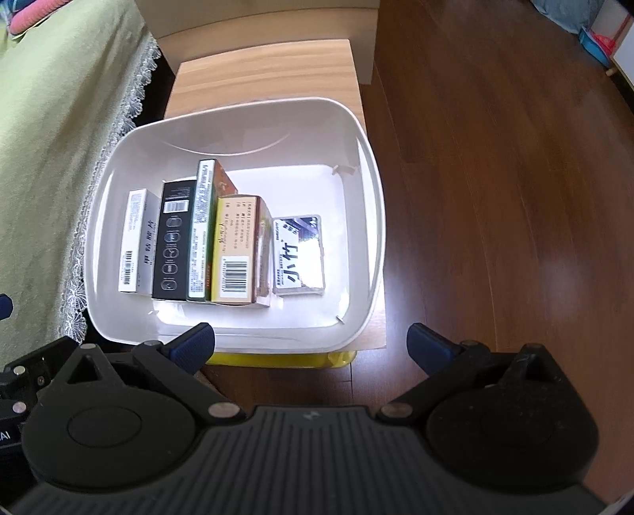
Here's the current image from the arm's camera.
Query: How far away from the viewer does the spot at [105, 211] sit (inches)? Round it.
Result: 10 in
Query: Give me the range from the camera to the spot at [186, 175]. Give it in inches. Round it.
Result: 14 in
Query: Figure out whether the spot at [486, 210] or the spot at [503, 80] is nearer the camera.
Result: The spot at [486, 210]
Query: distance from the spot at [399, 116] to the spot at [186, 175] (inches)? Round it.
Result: 20 in
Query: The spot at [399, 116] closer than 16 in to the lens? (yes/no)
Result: No
